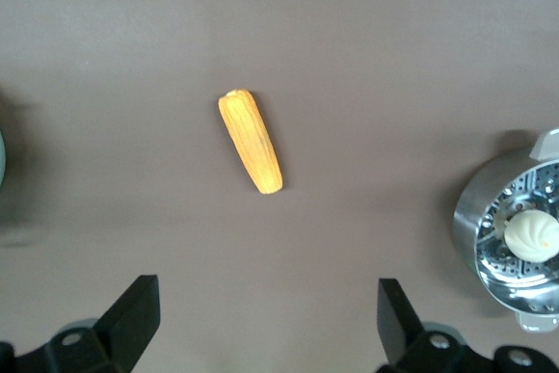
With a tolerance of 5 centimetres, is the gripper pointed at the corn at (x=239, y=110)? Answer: no
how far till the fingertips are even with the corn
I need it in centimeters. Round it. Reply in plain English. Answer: That'd be 35 centimetres.
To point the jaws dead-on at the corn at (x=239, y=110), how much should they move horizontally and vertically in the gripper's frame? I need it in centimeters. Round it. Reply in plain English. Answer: It's 6 centimetres left and 7 centimetres up.
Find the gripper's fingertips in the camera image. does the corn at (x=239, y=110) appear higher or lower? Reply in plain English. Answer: In the camera image, the corn at (x=239, y=110) appears higher than the gripper's fingertips.
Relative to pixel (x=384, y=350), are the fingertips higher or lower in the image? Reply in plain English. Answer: The fingertips are higher in the image.
